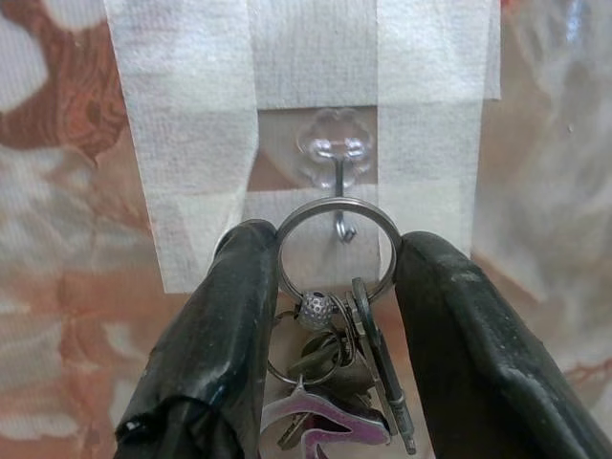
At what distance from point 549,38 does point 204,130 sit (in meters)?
0.10

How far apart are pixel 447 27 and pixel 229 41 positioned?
0.06 meters

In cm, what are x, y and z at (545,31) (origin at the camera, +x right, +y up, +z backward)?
(6.9, 5.5, -11.1)

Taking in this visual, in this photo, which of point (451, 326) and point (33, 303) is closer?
point (451, 326)

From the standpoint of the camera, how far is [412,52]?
0.347 ft

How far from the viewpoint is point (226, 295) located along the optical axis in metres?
0.07

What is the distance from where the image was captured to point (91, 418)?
13.5 centimetres

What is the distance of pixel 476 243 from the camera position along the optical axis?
13.4cm

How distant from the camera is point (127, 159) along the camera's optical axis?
10.4cm

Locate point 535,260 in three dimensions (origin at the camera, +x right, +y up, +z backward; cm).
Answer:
(8.5, -1.4, -14.3)

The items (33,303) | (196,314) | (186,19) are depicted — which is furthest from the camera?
(33,303)

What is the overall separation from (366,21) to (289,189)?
0.162 ft

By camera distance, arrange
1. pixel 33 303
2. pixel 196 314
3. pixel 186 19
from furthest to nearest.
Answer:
pixel 33 303 → pixel 186 19 → pixel 196 314

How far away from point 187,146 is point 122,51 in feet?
0.09

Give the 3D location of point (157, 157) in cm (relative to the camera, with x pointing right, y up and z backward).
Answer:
(-4.0, 1.8, -10.5)

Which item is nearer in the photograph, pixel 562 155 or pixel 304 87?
pixel 304 87

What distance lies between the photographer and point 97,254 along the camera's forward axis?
0.11m

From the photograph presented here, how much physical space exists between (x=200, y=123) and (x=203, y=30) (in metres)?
0.02

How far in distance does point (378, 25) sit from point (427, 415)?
3.70 inches

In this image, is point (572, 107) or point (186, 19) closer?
point (186, 19)

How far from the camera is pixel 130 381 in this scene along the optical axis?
0.432ft

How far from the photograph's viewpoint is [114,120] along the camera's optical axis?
0.10 m

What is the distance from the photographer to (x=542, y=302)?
15.2 cm
